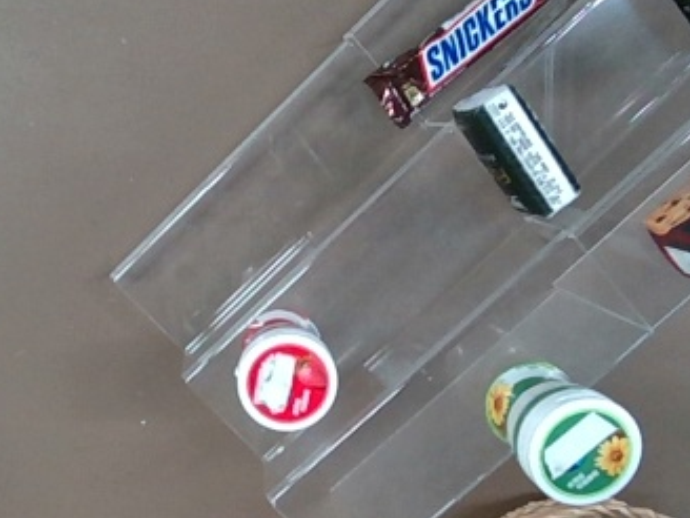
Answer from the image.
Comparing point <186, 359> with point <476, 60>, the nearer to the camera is point <476, 60>.
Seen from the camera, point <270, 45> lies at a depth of 577 millimetres.
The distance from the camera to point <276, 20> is 575 millimetres.
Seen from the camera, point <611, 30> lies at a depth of 598 millimetres.
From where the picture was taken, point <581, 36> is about 594 millimetres away.
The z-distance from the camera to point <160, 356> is 595 millimetres.
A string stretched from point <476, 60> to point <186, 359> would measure 277 millimetres.
